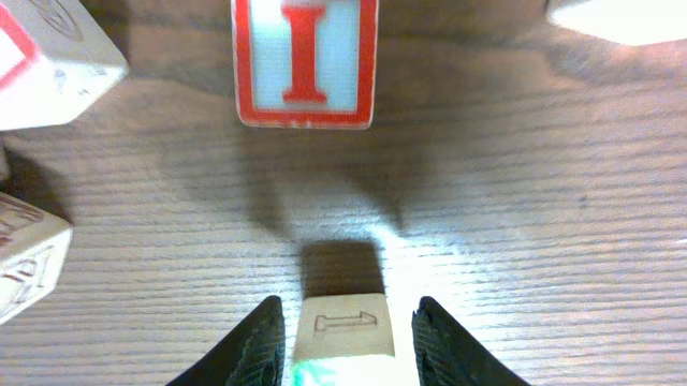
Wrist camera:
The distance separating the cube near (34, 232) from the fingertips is 0.097 m.
